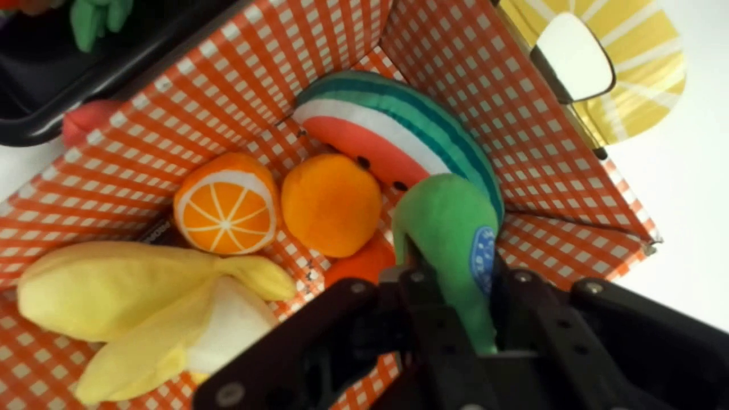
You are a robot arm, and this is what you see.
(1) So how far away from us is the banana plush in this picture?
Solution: 7.3 inches
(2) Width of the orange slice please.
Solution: 2.1 inches
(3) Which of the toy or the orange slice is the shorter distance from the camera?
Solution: The toy
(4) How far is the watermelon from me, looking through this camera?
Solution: 7.8 inches
